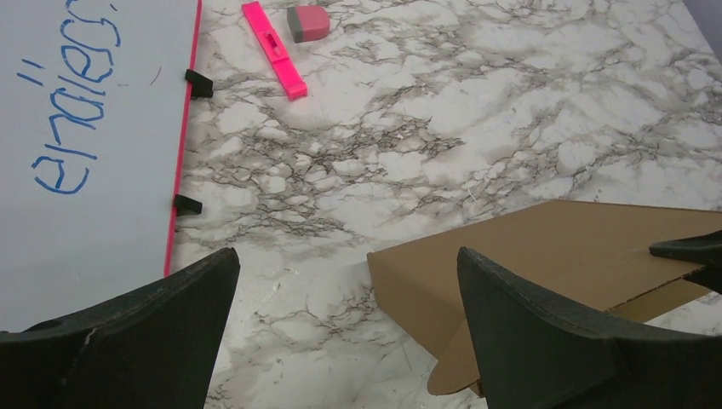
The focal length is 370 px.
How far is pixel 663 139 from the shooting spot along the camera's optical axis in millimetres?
574

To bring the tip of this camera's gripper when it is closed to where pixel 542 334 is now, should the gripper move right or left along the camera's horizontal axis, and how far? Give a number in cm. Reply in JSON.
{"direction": "right", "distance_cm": 4.6}

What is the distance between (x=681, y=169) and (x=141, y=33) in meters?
0.752

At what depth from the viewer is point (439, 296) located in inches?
10.44

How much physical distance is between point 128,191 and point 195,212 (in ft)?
0.214

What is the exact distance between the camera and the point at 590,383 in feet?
0.208

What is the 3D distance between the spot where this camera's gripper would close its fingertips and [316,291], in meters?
0.267

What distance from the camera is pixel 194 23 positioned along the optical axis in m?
0.442

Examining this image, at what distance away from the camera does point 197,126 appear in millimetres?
436

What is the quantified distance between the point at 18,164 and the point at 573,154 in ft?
2.030

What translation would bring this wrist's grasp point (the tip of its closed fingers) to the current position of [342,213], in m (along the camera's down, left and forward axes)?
(-0.013, 0.019, 0.287)

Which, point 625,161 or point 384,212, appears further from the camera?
point 625,161

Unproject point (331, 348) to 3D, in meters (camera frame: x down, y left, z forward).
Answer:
(0.147, 0.035, 0.387)

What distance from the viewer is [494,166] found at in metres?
0.498

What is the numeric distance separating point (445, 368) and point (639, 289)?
0.368ft

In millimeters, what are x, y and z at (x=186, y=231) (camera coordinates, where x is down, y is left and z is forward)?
(24, 192, 396)

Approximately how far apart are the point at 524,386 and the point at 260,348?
13.18 inches

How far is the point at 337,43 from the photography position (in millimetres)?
514

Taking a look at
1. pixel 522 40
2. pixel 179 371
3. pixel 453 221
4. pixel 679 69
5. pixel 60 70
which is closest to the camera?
pixel 179 371

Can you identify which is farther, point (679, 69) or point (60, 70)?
point (679, 69)

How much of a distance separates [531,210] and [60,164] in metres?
0.477

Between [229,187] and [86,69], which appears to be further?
[229,187]

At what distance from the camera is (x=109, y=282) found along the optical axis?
312 mm

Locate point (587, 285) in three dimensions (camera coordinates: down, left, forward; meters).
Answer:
(0.045, -0.131, 0.216)

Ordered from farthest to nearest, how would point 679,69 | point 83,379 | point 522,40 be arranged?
point 679,69
point 522,40
point 83,379

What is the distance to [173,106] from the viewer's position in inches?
15.60

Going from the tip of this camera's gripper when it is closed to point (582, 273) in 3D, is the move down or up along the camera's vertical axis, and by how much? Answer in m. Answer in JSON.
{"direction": "down", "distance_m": 0.023}
